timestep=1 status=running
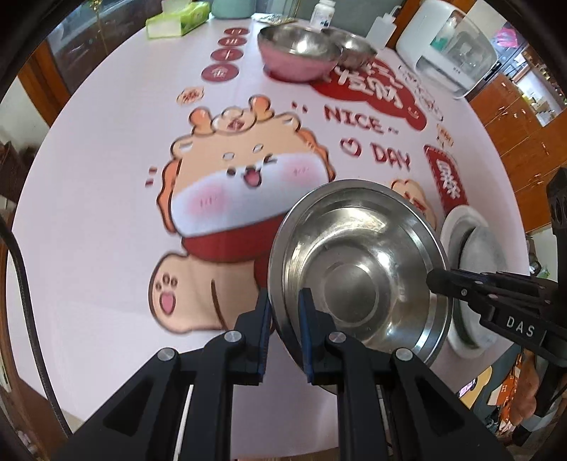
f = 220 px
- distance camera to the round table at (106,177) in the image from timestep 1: 17.2 centimeters
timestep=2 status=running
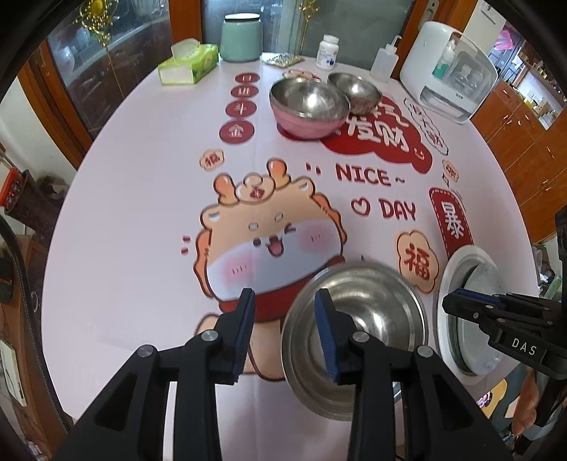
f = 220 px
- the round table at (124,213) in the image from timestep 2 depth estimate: 23.8 centimeters
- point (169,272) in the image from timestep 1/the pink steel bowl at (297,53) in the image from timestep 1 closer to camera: Point (169,272) in the image from timestep 1
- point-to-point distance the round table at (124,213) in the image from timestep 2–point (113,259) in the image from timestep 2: 6.6 centimeters
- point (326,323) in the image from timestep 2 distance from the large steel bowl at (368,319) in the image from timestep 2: 15.3 centimeters
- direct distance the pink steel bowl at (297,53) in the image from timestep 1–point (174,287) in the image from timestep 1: 28.7 centimeters
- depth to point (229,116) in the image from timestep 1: 21.8 centimeters
